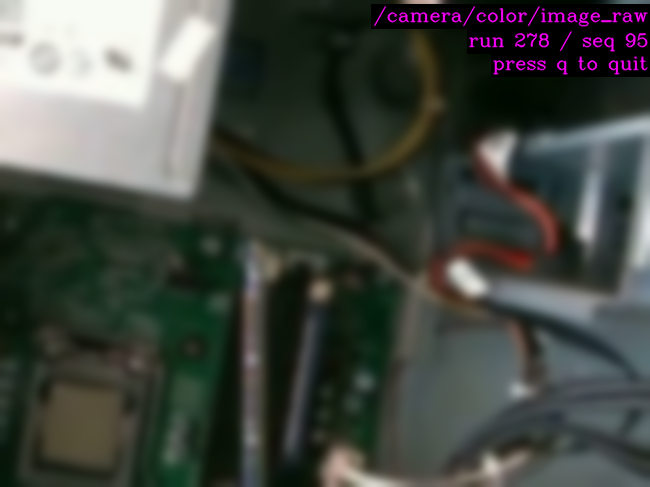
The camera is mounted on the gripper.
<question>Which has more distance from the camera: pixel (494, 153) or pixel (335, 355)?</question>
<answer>pixel (335, 355)</answer>
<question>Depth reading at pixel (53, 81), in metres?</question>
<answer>approximately 0.180 meters</answer>
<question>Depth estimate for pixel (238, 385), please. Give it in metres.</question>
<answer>approximately 0.331 meters</answer>
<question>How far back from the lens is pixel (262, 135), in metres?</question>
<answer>approximately 0.342 meters</answer>
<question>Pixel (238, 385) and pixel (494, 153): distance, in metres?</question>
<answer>approximately 0.137 meters</answer>
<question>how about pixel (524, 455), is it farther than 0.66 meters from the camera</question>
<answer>no</answer>
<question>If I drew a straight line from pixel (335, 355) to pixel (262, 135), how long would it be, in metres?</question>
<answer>approximately 0.097 meters</answer>
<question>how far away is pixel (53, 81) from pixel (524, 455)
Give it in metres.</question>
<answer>approximately 0.210 meters</answer>
